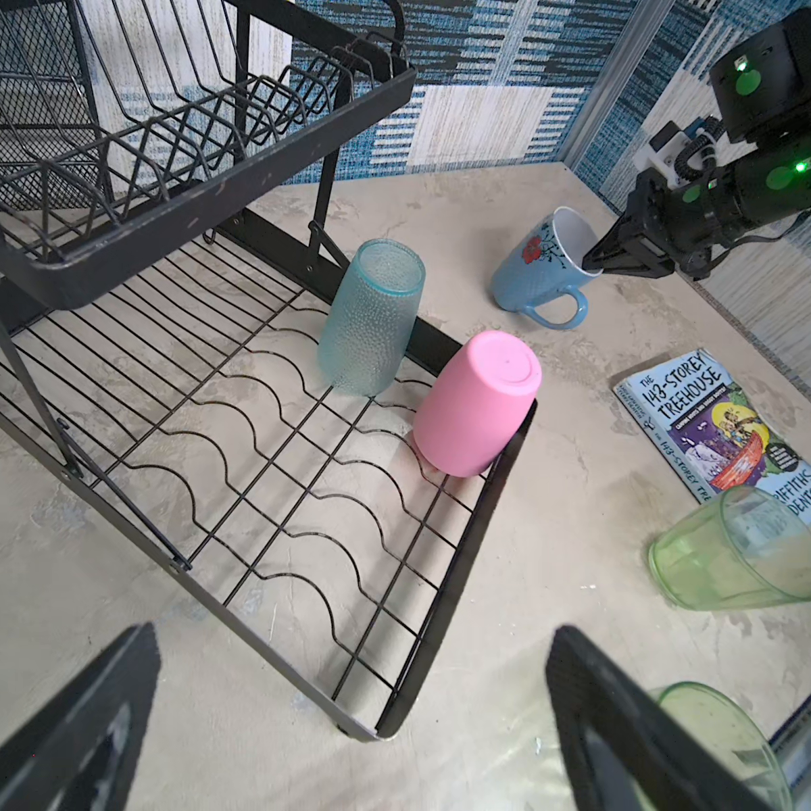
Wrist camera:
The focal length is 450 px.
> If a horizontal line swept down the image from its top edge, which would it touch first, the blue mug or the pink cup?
the blue mug
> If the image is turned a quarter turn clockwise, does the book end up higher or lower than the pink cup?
lower
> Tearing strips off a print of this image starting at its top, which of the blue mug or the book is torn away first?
the blue mug
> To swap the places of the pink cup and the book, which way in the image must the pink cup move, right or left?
right
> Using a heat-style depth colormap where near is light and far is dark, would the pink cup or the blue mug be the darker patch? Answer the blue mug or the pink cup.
the blue mug
